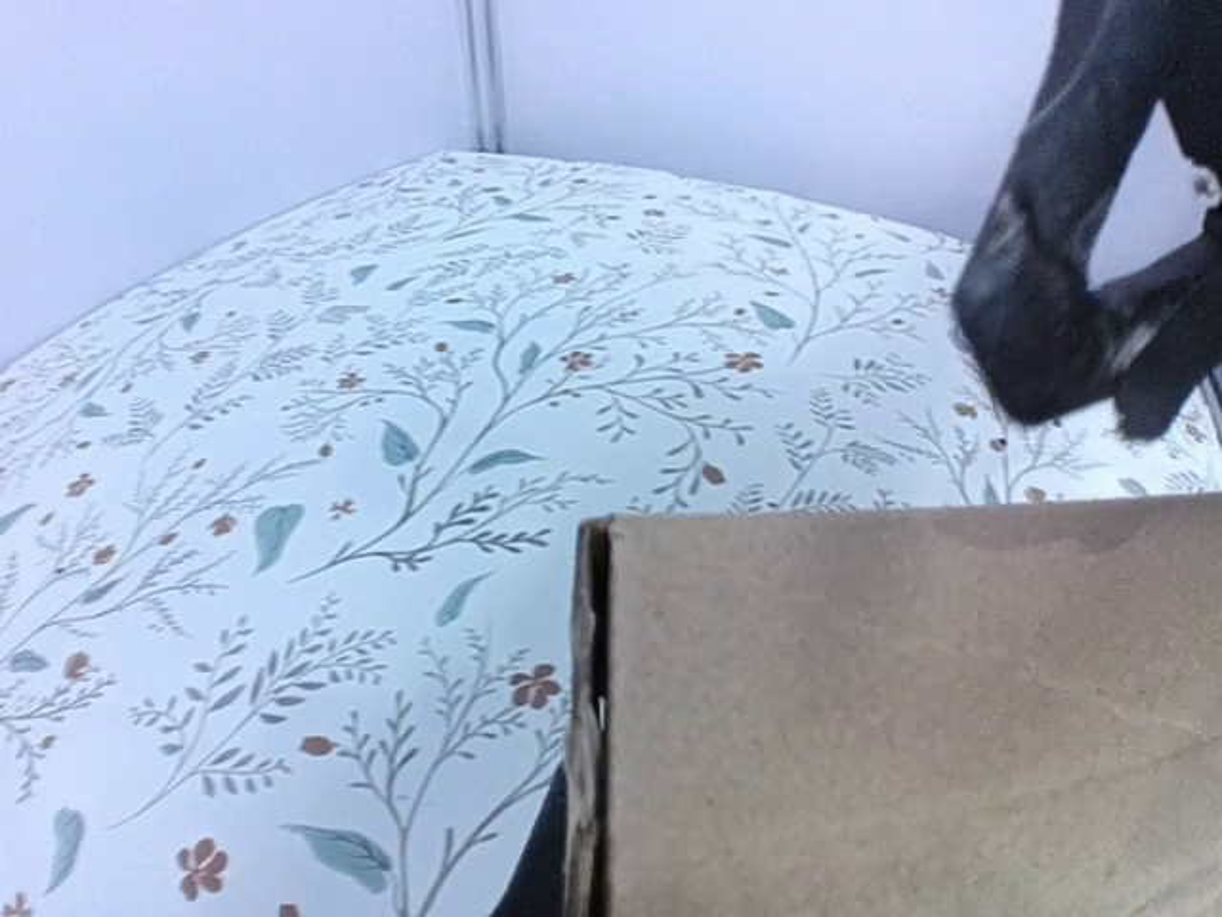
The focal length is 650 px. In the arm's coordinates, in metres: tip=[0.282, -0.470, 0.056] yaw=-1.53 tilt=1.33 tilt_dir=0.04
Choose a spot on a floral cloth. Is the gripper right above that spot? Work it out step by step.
Floral cloth: at (302, 472)
Going straight down, the gripper lands at: (610, 872)
Gap right in the picture ≈ -0.120 m
Gap up in the picture ≈ 0.140 m
Picture right, in the arm's axes = (cos(yaw), sin(yaw)) = (cos(-1.53), sin(-1.53)) = (0.041, -0.999)
Picture up, in the arm's axes = (-sin(yaw), cos(yaw)) = (0.999, 0.041)
Move = gap right * picture right + gap up * picture up = -0.120 * (0.041, -0.999) + 0.140 * (0.999, 0.041) = (0.135, 0.126) m
Target = tip + move = (0.282, -0.470) + (0.135, 0.126) = (0.417, -0.344) m
Distance to move = sqrt(0.135^2 + 0.126^2) = 0.185 m
Lined up (within 0.02 m)? 0.185 >= 0.02, so no
